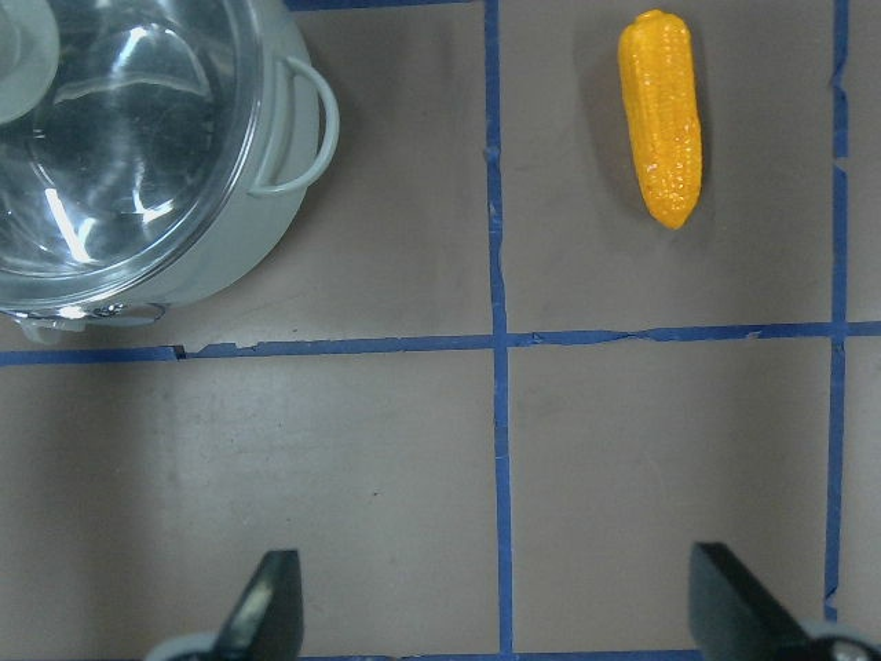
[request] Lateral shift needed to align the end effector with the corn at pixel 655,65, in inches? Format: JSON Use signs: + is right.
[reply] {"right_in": 4.8}
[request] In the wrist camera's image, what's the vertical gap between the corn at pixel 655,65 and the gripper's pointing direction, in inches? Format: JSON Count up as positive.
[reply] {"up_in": 8.0}
